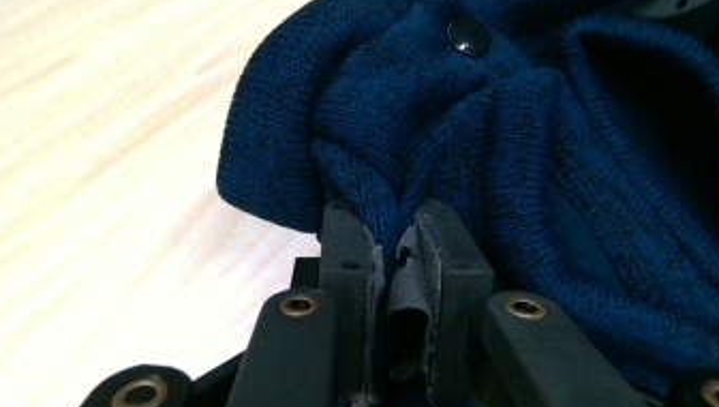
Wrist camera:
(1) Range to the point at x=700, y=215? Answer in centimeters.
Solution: Approximately 11.1 cm.
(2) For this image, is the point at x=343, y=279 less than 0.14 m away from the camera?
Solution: Yes.
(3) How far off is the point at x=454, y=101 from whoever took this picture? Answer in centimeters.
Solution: Roughly 10.4 cm from the viewpoint.
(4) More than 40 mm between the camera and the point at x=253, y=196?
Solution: Yes.
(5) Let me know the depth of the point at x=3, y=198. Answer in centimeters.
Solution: It's about 18.6 cm away.
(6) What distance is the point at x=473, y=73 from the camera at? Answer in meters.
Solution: Close to 0.106 m.
